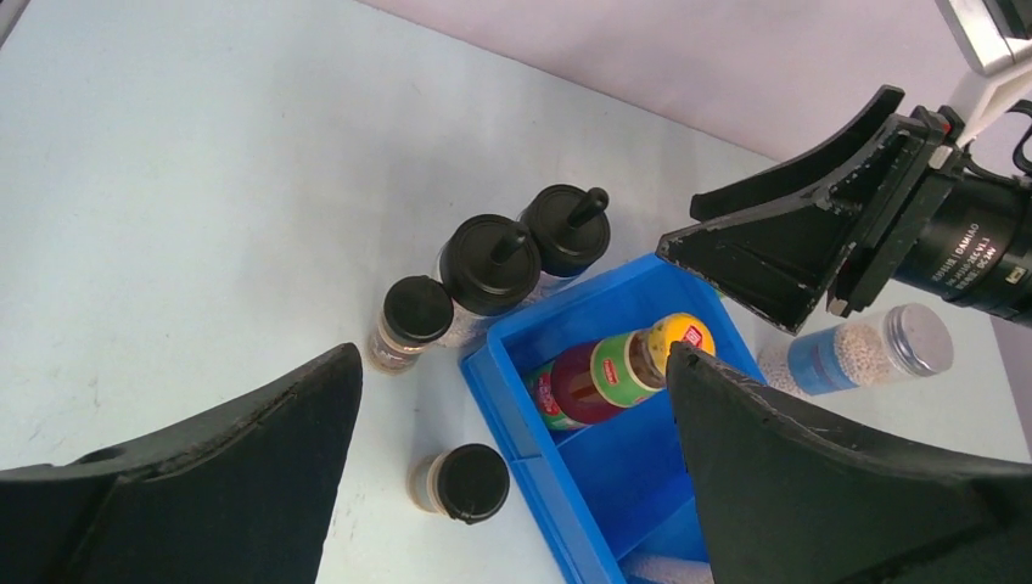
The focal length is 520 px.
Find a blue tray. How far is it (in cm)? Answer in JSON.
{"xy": [604, 481], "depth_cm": 42.1}
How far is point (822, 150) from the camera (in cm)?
29.4
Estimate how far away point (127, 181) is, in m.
0.365
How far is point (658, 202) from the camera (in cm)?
55.0
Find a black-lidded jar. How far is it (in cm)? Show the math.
Location: (564, 218)
Edge pixels: (563, 184), (569, 284)
Apparent span = sqrt((569 - 563)**2 + (284 - 184)**2) = 100 px
Physical span ~ 7.1 cm
Distance from the camera = focal length * physical span / apparent span = 520 * 7.1 / 100 = 36.9 cm
